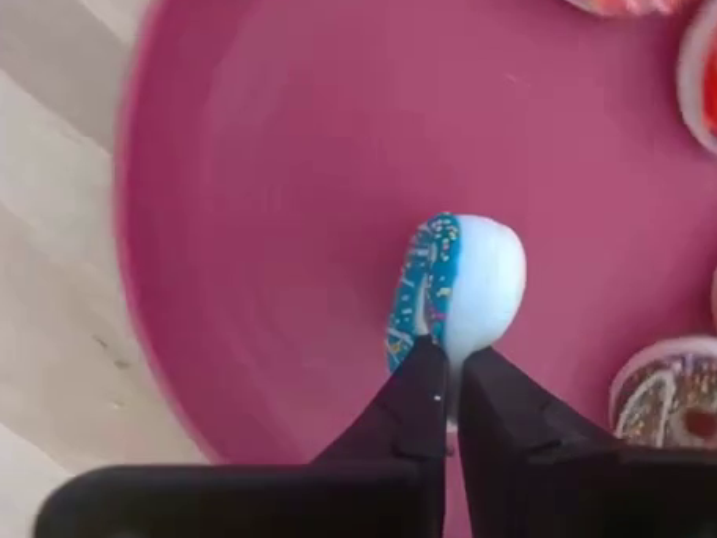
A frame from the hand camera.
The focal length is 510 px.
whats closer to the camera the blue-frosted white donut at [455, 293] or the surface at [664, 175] The blue-frosted white donut at [455, 293]
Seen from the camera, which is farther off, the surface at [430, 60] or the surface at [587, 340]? The surface at [587, 340]
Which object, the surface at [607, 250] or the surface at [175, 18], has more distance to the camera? The surface at [607, 250]
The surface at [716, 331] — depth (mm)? Around 142 mm
